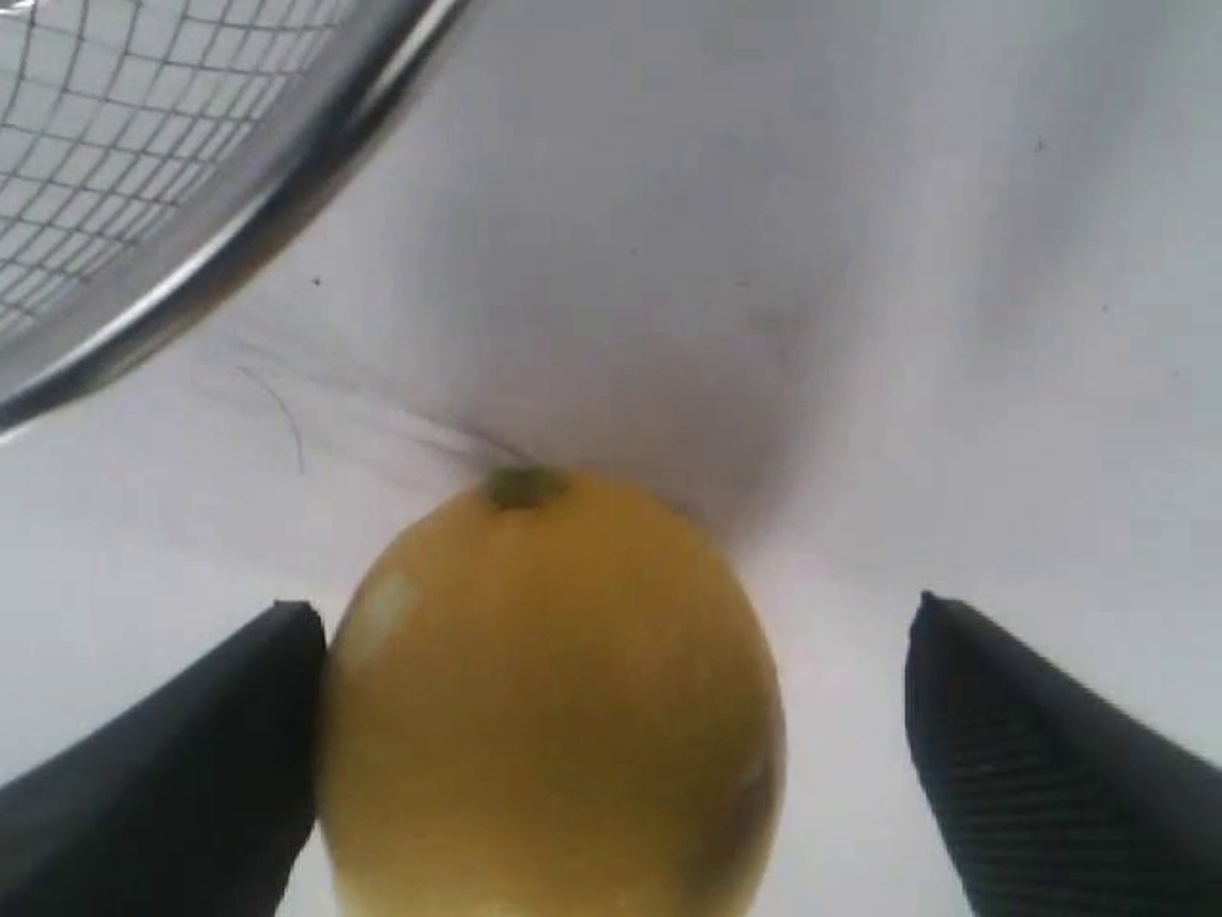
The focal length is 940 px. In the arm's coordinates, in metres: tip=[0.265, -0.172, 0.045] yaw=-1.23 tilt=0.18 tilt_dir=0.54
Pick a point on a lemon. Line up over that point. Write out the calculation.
Lemon: pixel (556, 709)
Where the gripper would land: (621, 667)
Error right in the picture ≈ -0.006 m
Error up in the picture ≈ 0.006 m (as if seen from straight overhead; perspective puts the point's pixel below the landing spot)
Picture right, in the arm's axes = (cos(yaw), sin(yaw)) = (cos(-1.23), sin(-1.23)) = (0.334, -0.942)
Picture up, in the arm's axes = (-sin(yaw), cos(yaw)) = (0.942, 0.334)
Move = error right × picture right + error up × picture up = -0.006 × (0.334, -0.942) + 0.006 × (0.942, 0.334) = (0.004, 0.008) m
New position = tip + move = (0.265, -0.172) + (0.004, 0.008) = (0.269, -0.164) m
Distance to move = √(0.004² + 0.008²) = 0.009 m
Lined up already (within 0.02 m)? 0.009 < 0.02, so yes
